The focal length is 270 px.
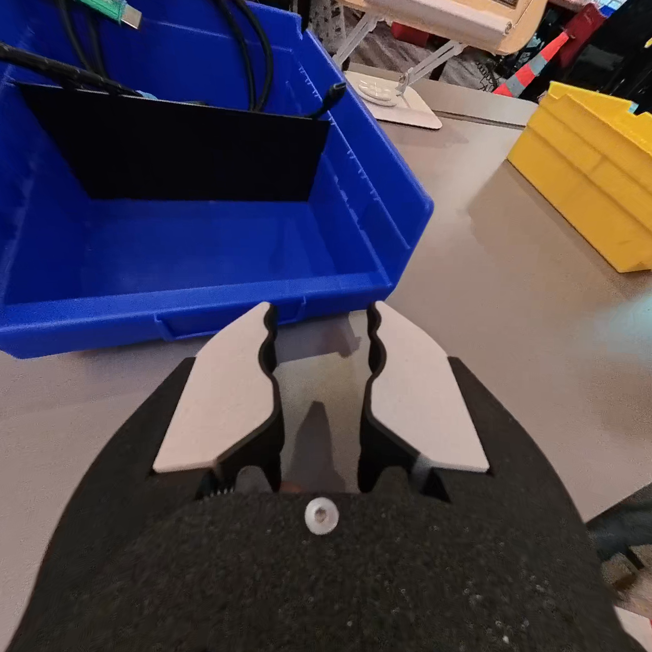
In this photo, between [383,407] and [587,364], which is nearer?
[383,407]

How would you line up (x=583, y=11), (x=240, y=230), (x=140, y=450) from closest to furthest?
(x=140, y=450)
(x=240, y=230)
(x=583, y=11)

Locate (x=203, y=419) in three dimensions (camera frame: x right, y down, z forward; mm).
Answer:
(-32, 24, 71)

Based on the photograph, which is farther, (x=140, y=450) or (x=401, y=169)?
(x=401, y=169)

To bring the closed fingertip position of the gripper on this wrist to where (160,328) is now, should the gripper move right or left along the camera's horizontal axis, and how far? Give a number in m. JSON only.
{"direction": "left", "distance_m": 0.083}

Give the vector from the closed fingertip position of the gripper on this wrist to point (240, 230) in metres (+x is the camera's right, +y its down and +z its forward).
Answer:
(-0.073, -0.074, 0.098)

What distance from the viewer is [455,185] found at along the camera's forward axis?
383mm

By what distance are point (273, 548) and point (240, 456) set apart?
0.077 feet

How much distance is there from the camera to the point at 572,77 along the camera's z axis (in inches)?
82.45

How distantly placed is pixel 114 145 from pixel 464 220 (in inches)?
13.91

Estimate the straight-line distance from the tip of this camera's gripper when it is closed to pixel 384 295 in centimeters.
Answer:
6.4

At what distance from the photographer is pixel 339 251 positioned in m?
0.23

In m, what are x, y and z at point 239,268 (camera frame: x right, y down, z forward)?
(-0.069, -0.046, 0.220)

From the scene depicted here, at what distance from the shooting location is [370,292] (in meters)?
0.18

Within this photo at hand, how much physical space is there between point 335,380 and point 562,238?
0.40 m

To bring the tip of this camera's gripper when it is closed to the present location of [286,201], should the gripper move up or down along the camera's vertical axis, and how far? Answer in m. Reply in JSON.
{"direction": "up", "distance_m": 0.115}

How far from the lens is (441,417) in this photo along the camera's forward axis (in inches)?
2.81

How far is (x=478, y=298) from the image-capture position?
0.27 m

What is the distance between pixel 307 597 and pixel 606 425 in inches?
12.06

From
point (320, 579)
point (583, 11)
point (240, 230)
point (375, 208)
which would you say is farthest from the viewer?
point (583, 11)

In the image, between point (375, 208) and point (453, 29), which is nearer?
point (375, 208)

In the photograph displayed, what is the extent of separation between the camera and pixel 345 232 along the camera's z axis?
22.0cm

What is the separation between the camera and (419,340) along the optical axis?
0.10 m

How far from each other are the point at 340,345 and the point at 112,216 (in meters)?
0.21

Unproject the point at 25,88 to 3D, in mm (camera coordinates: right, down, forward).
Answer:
(-171, -135, 155)

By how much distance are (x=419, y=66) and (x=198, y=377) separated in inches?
24.55

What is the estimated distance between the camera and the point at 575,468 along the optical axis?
0.20 metres
